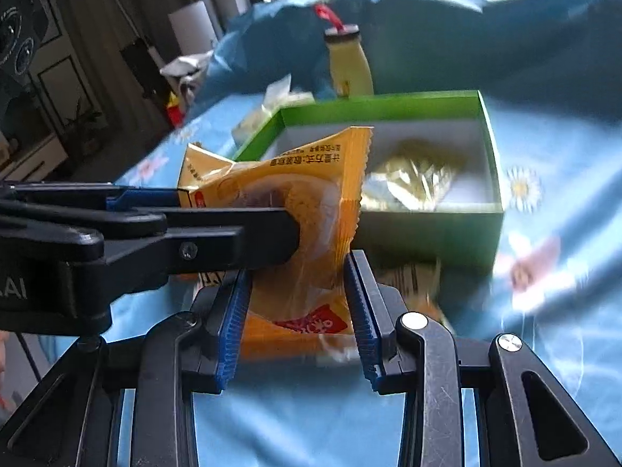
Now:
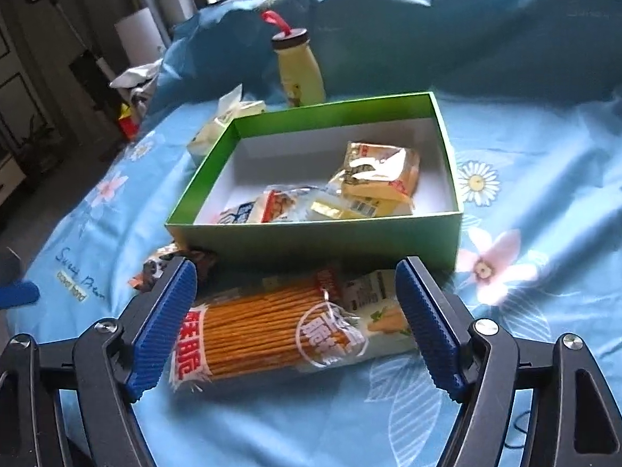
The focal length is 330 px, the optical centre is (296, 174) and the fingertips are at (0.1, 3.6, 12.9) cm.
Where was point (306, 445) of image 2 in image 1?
[312, 441]
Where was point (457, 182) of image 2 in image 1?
[501, 185]
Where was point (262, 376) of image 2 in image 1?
[280, 364]
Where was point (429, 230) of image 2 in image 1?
[467, 228]
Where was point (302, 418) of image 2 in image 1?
[313, 411]
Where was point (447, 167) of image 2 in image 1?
[492, 169]
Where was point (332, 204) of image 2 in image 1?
[371, 195]
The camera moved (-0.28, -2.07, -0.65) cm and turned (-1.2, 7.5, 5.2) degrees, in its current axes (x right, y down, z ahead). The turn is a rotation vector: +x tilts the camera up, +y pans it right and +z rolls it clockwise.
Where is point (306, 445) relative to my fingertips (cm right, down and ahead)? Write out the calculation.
Same point in image 1: (312, 441)
Lens distortion: too large to triangulate
Depth ≈ 17.1 cm
Right of the camera ≈ 0.7 cm
Down from the camera ≈ 18.8 cm
Offset = (right, down, depth) − fingertips = (0.7, 18.8, 17.1) − (0.1, 3.6, 12.9) = (0.6, 15.2, 4.2) cm
Would closing now pinch that exact spot? no
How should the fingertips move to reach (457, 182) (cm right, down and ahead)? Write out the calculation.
Same point in image 1: (501, 185)
Lens distortion: too large to triangulate
Depth ≈ 23.9 cm
Right of the camera ≈ 12.7 cm
Down from the camera ≈ 0.7 cm
Offset = (right, down, depth) − fingertips = (12.7, 0.7, 23.9) − (0.1, 3.6, 12.9) = (12.6, -2.9, 11.0) cm
Would closing now pinch that exact spot? no
